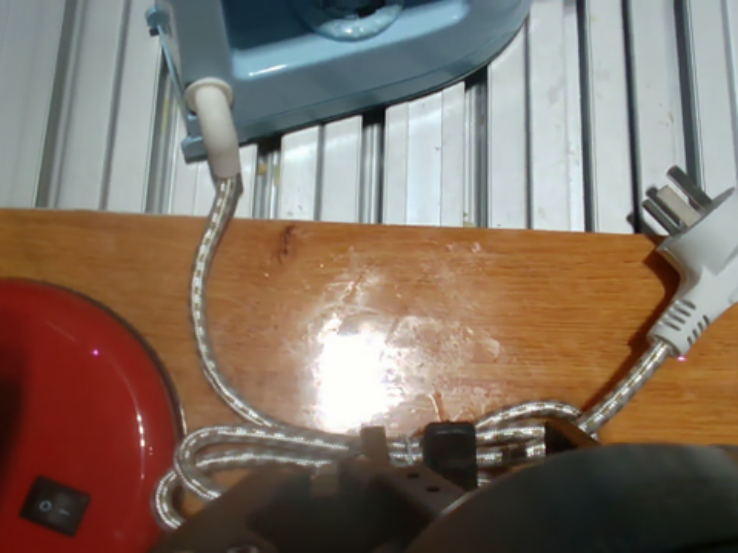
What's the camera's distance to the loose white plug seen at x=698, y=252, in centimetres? approx. 26.7 centimetres
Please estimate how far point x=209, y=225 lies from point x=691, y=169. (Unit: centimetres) approx. 20.8 centimetres
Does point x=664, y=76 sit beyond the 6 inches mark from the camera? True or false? true
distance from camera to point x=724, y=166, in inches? approx. 12.2 inches
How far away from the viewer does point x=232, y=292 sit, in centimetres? approx. 28.2 centimetres
